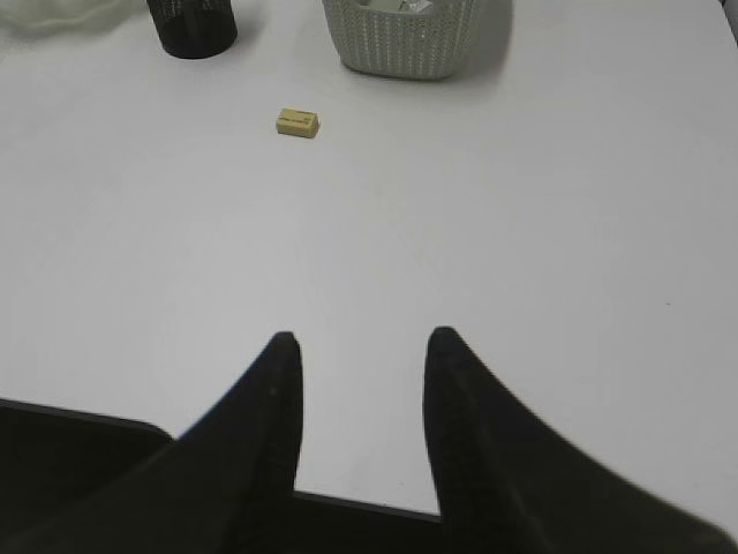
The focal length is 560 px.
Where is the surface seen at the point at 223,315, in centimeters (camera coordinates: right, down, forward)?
(-10.0, 4.0, 38.2)

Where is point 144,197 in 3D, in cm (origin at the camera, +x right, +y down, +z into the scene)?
(-17.9, -4.6, 45.1)

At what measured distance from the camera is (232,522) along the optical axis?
6.2cm

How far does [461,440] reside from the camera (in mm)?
89

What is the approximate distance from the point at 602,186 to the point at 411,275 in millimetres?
173

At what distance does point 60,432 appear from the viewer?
13.37 inches

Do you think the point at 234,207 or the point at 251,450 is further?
the point at 234,207

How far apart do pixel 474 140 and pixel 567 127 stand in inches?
3.21

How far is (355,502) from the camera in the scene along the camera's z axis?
311 mm

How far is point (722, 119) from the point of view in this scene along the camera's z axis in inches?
19.15

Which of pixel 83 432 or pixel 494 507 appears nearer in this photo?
pixel 494 507

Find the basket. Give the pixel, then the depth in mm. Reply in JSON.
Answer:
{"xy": [404, 40], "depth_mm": 491}

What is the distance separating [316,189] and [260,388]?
1.203ft

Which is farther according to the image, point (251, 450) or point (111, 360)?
point (111, 360)

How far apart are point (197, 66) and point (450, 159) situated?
271mm

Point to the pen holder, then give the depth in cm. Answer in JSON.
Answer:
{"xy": [191, 27], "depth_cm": 53.8}

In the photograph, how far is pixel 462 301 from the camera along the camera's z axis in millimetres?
383

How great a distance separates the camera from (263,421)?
0.084 m

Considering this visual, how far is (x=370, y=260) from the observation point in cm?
40.6
